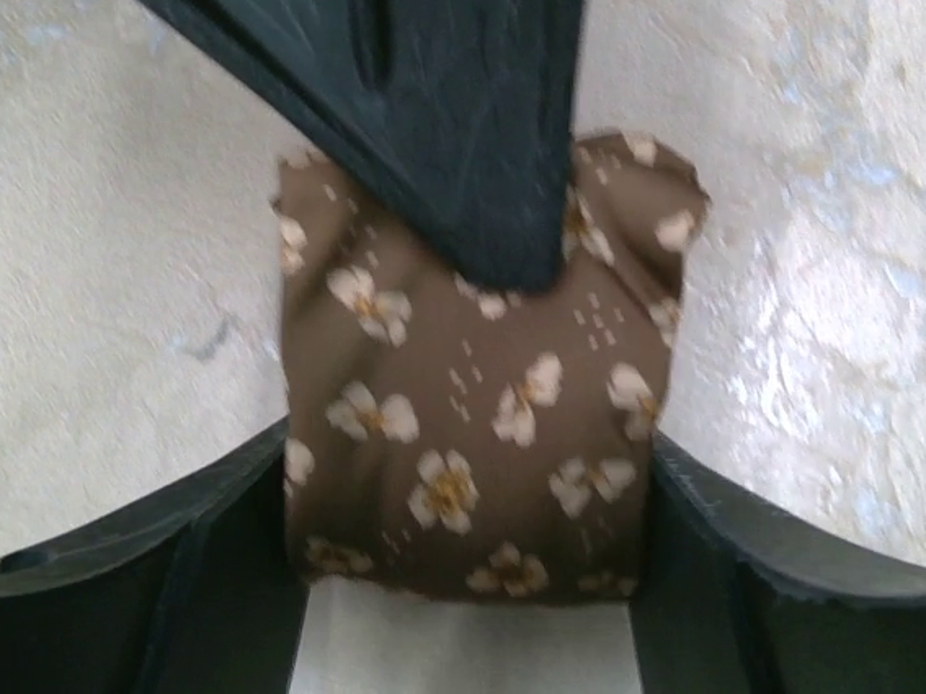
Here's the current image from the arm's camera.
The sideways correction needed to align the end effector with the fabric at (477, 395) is 0.4cm right.
